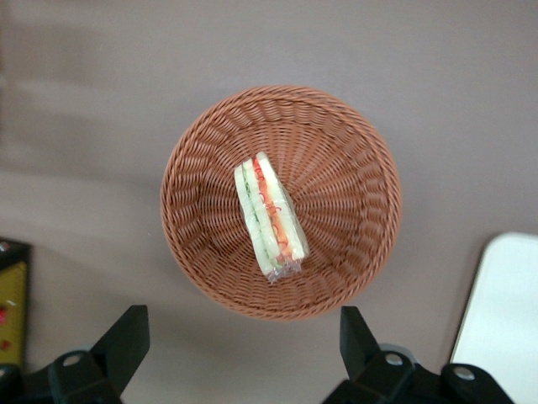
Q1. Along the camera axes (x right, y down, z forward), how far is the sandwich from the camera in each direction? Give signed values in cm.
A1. (-0.2, 1.3, 35.5)

